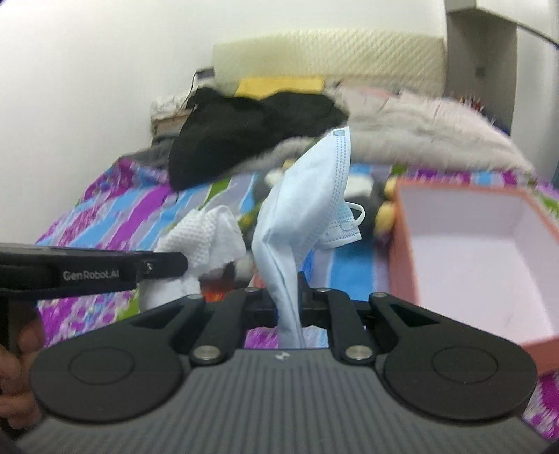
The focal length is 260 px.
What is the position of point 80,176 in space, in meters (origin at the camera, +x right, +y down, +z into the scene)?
(-1.247, -0.250, 1.228)

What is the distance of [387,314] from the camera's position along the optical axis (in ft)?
0.27

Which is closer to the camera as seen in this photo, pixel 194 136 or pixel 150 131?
pixel 194 136

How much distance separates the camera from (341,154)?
0.460 ft

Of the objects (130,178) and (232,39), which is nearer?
(130,178)

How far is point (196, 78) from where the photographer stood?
6.407 ft

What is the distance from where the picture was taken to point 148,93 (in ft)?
5.46

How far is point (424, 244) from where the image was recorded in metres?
0.46

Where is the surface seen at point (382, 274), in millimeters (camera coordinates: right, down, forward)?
(172, 99, 417)

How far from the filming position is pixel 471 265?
15.35 inches

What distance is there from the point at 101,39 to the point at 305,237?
193.6cm

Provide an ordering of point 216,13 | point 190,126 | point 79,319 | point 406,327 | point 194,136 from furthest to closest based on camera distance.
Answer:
point 216,13, point 190,126, point 194,136, point 79,319, point 406,327

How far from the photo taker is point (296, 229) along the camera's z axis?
128mm

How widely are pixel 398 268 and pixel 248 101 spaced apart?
0.67 meters

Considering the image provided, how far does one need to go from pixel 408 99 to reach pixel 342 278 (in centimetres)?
112.6

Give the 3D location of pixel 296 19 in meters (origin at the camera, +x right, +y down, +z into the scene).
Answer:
(0.106, -1.527, 1.578)

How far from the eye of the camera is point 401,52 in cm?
149.9

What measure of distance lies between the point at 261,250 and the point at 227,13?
2.29 meters

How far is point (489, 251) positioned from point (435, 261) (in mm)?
140

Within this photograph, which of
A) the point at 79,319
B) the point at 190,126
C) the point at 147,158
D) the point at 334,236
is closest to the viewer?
the point at 334,236

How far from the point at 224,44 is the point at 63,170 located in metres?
1.52

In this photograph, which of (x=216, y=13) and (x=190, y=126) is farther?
(x=216, y=13)

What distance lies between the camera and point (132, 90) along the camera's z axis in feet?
4.93
